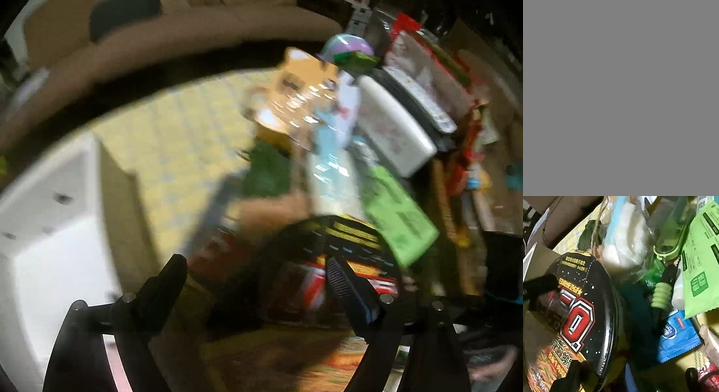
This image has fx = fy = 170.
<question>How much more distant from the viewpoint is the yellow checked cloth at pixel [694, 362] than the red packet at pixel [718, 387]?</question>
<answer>In this image, the yellow checked cloth at pixel [694, 362] is behind the red packet at pixel [718, 387] by roughly 29 millimeters.</answer>
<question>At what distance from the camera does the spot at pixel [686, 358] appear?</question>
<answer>The range from the camera to the spot at pixel [686, 358] is 140 millimeters.</answer>
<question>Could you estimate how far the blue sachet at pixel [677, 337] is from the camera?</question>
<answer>Relative to the camera, the blue sachet at pixel [677, 337] sits at a depth of 135 millimeters.</answer>
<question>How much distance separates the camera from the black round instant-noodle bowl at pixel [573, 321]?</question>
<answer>The depth of the black round instant-noodle bowl at pixel [573, 321] is 137 millimeters.</answer>
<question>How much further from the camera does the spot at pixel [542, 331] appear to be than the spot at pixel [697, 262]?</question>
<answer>Along the optical axis, the spot at pixel [542, 331] lies beyond the spot at pixel [697, 262] by 36 millimeters.</answer>
